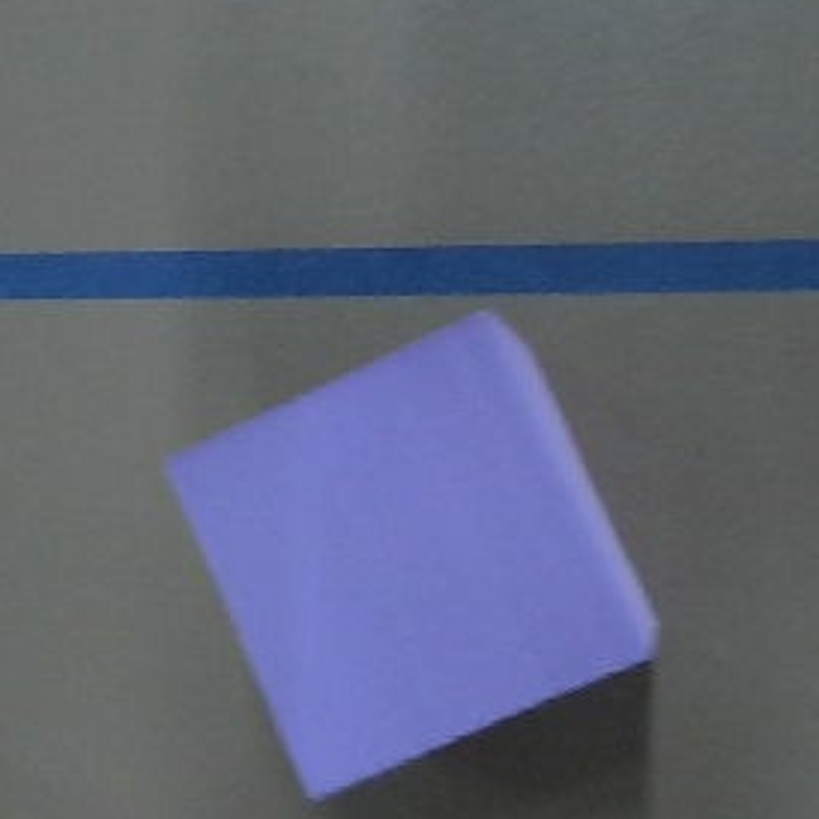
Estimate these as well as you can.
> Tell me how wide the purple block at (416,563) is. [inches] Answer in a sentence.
Edge to edge, the purple block at (416,563) spans 2.5 in.
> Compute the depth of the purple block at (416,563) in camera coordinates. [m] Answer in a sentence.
The estimated depth of the purple block at (416,563) from the camera is 0.223 m.
